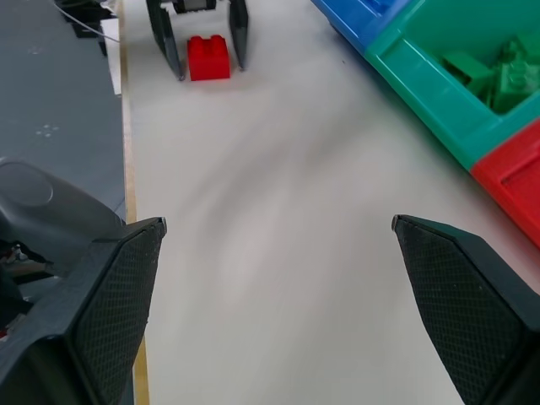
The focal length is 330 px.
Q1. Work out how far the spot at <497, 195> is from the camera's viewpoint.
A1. about 17.5 cm

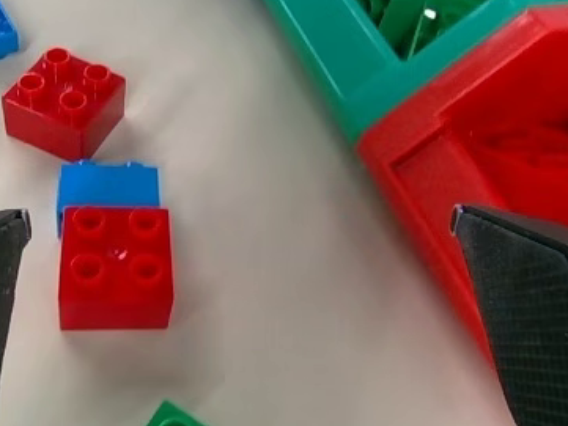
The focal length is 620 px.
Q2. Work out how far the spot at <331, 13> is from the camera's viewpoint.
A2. about 23.3 cm

